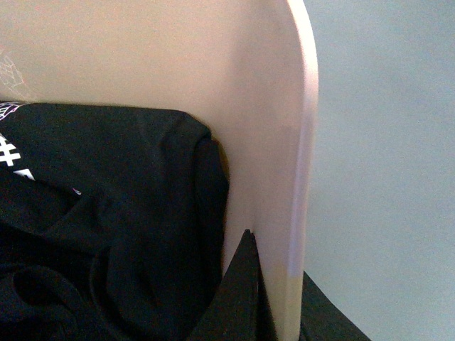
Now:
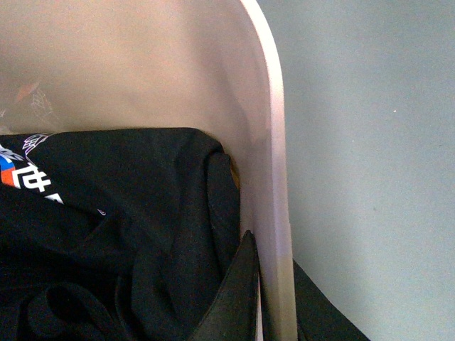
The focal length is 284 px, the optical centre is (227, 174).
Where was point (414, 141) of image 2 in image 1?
[368, 94]
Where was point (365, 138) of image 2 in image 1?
[327, 82]
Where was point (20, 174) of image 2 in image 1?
out of view
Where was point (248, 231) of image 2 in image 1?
on the gripper
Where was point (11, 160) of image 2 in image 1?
out of view
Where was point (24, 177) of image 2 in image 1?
out of view
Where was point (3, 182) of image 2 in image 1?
out of view
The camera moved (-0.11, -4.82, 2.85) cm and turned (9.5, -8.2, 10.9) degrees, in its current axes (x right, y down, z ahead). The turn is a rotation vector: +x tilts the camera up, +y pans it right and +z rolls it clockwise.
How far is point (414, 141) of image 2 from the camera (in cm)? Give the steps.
Same point in image 1: (368, 94)
Lens distortion: small
Corrected for the turn = (368, 94) rotated by (-9.5, 8.2, -10.9) degrees = (401, 109)
Shift in y = 109 - 141 = -32 px
Pixels from centre = 109 - 174 = -65 px
Depth = (focal length * move down - pixels from centre * move ahead) / shift = (284 * (-4.82) - (-65) * 2.85) / (-32) = (-1368.88 - (-185.25)) / (-32) = -1183.63 / (-32) = 37.0 cm
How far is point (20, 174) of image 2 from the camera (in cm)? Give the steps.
Same point in image 1: out of view, so can't triangulate
Estimated depth: about 22.0 cm
